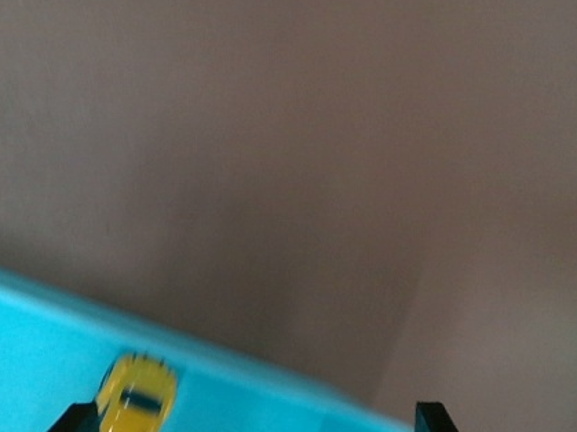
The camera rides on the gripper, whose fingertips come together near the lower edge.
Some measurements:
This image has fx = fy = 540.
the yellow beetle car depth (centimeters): 32.3
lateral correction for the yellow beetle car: left
